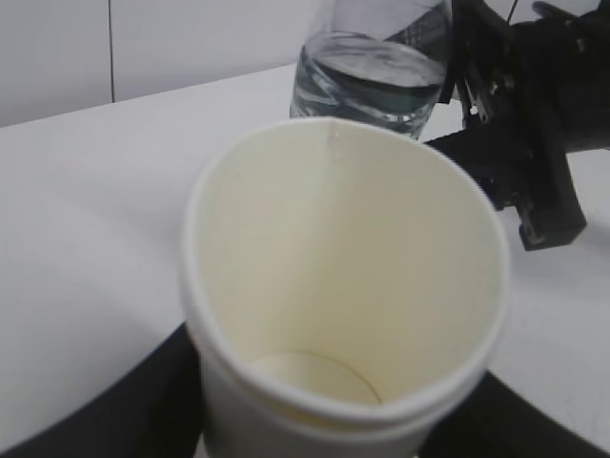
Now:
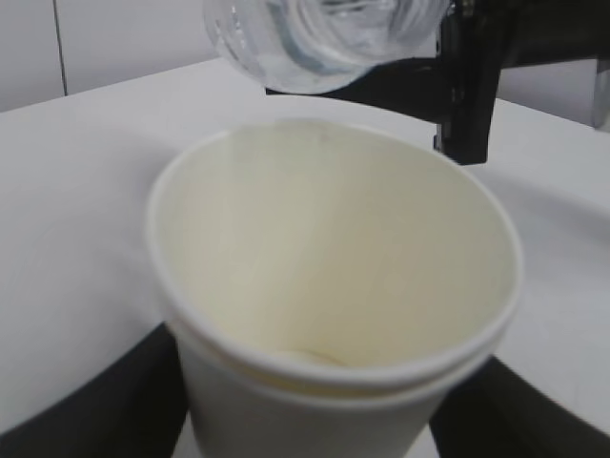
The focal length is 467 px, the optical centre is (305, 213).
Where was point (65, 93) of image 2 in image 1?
[112, 100]
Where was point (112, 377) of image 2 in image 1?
on the gripper
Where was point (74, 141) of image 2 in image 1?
[124, 144]
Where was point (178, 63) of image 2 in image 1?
[215, 76]
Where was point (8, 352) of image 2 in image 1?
[78, 327]
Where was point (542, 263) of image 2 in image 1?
[566, 276]
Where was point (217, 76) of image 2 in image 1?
[252, 90]
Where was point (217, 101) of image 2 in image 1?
[253, 113]
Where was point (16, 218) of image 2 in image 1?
[77, 210]
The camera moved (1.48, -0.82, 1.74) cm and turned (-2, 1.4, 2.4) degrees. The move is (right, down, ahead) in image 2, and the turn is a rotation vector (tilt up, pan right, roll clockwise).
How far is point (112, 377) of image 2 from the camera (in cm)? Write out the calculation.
Same point in image 1: it moves with the camera, so can't triangulate
Estimated depth ≈ 8.6 cm
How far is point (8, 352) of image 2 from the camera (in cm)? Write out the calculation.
Same point in image 1: (78, 327)
Lens distortion: small
With the camera's turn undone = (78, 327) rotated by (2, -1.4, -2.4) degrees = (70, 321)
Disparity in x = 70 - 8 = 62 px
Pixels from centre = 70 - 305 = -235 px
Depth = (focal length × move right - pixels from centre × move ahead) / disparity = (467 × 1.48 - (-235) × 1.74) / 62 = (691.16 - (-408.9)) / 62 = 1100.06 / 62 = 17.7 cm
